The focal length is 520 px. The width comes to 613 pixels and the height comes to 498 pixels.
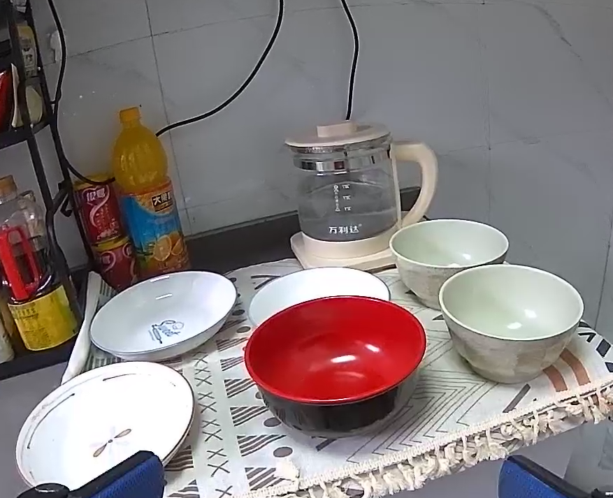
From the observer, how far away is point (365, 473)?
438 mm

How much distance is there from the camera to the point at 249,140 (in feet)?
2.782

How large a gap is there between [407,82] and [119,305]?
0.605 meters

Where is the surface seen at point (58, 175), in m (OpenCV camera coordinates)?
(-0.390, -0.127, 0.754)

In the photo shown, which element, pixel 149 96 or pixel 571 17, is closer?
pixel 149 96

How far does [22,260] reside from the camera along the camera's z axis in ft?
2.021

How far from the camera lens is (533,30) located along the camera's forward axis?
908 millimetres

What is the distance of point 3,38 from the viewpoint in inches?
25.39

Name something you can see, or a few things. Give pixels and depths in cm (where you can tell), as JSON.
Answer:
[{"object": "flat flower plate", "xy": [107, 425], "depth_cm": 51.0}, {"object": "red-and-black bowl", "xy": [334, 357], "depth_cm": 53.5}, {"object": "small white plate", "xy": [315, 290]}, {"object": "deep white plate", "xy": [163, 315], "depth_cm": 71.5}]

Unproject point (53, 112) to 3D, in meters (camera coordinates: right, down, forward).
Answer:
(-0.384, -0.220, 0.714)

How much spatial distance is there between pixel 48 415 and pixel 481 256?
0.579 meters

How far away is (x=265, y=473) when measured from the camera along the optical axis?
43.3 centimetres

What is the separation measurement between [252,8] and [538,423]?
2.332 ft

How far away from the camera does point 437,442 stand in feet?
1.483

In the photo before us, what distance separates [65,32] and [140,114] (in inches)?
7.33

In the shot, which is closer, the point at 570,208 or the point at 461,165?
the point at 461,165

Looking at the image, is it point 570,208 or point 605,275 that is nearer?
point 570,208

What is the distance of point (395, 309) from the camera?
1.665ft
